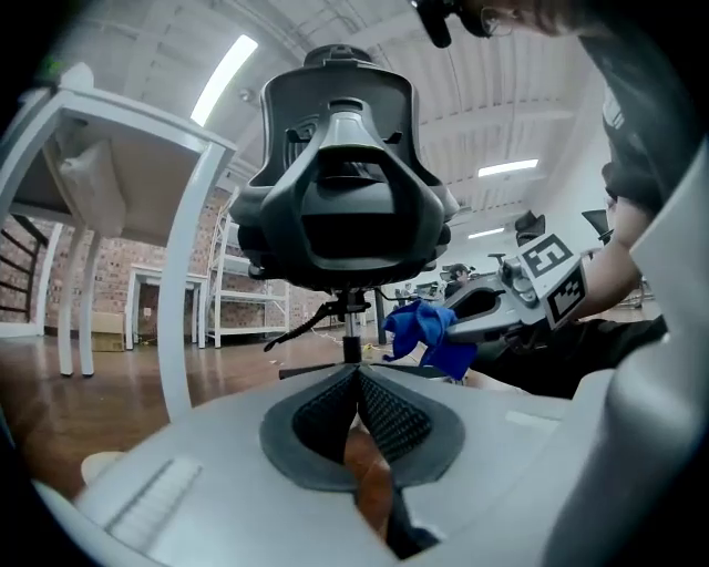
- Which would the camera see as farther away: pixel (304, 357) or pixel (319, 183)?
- Pixel (304, 357)
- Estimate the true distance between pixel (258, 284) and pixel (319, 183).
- 109.7 in
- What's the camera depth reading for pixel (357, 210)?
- 8.5 in
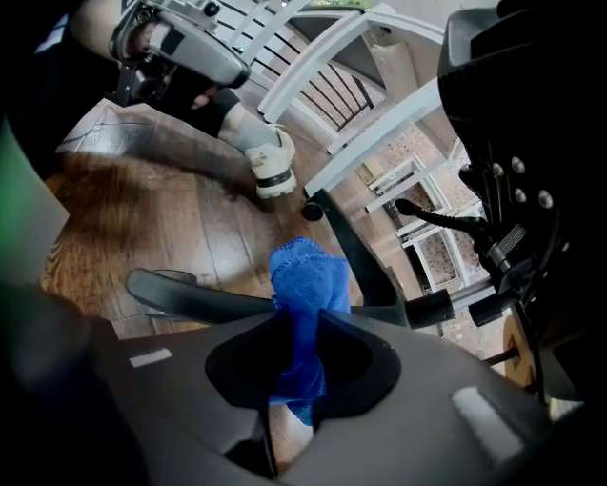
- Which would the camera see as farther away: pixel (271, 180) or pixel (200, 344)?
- Pixel (271, 180)
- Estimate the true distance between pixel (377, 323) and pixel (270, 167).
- 11.8 in
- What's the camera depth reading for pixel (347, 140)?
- 40.9 in
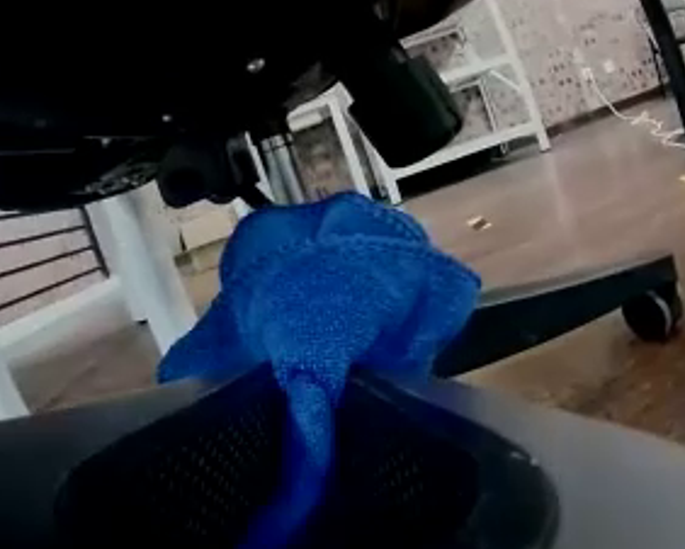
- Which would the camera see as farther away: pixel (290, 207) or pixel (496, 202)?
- Pixel (496, 202)
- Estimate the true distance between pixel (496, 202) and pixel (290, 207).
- 50.9 in
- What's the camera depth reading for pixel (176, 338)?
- 19.5 in
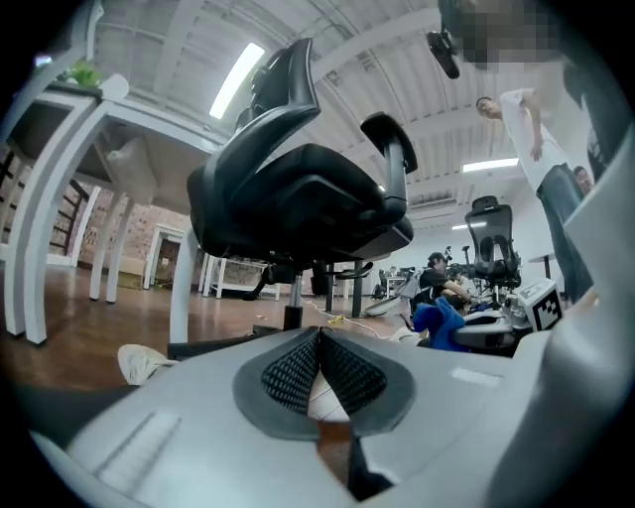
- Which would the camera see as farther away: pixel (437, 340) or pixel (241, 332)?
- Pixel (241, 332)
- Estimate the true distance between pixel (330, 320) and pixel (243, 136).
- 53.1 in
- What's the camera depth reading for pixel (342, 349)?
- 3.1 in
